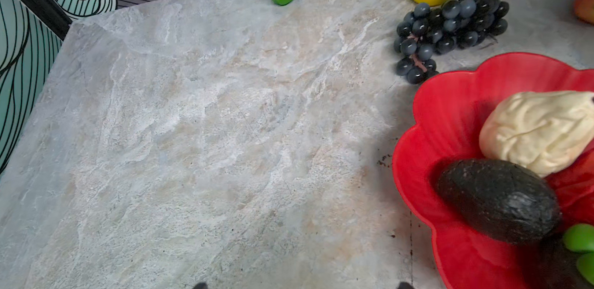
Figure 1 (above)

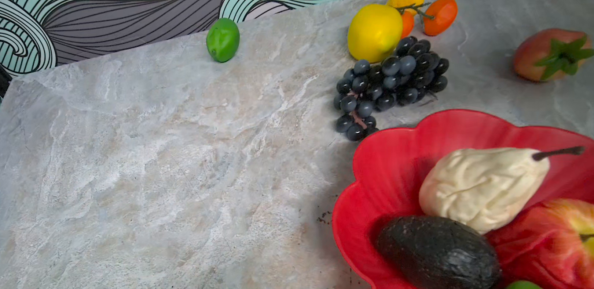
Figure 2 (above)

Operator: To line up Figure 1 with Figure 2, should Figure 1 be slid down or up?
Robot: Down
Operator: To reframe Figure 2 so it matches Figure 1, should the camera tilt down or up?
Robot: Down
